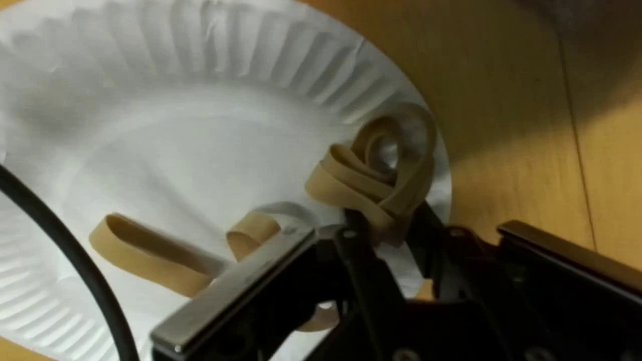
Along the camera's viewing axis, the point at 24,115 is 13.7 centimetres out.
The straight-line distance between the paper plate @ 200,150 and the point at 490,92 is 12.2 centimetres.
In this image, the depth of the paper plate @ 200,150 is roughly 15.5 centimetres.
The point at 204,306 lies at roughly 9.2 centimetres from the camera.
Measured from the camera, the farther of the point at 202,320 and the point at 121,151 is the point at 121,151.
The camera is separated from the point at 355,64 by 13.5 centimetres.
